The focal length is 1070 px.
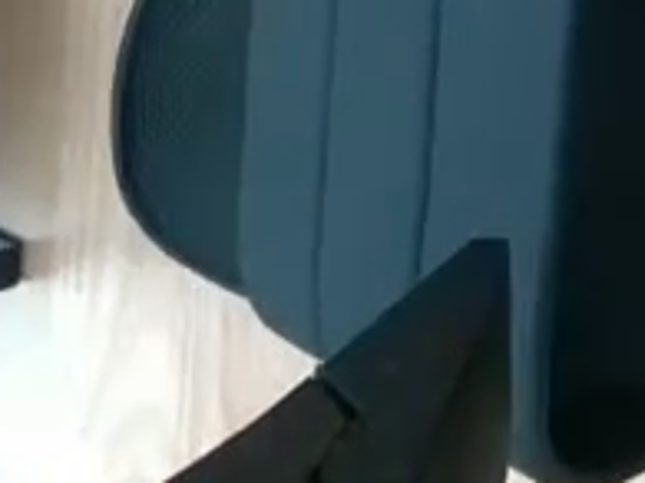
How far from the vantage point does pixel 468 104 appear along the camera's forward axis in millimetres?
134

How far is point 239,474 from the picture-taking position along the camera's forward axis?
0.216 feet

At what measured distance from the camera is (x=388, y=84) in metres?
0.142

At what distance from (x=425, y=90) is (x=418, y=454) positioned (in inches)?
3.13

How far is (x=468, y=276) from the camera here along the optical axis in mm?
96

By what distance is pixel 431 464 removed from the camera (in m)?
0.067

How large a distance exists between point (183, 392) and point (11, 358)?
6.1 cm

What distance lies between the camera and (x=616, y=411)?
0.478 ft

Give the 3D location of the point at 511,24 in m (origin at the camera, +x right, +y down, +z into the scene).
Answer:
(0.023, -0.027, 0.129)

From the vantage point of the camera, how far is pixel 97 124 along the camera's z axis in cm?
26.5

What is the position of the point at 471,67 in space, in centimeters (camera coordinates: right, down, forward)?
(1.9, -2.2, 13.3)

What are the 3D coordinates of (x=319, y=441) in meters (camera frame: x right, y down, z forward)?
(0.000, 0.012, 0.069)

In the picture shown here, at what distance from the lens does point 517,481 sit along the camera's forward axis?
209mm

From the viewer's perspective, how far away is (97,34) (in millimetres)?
260
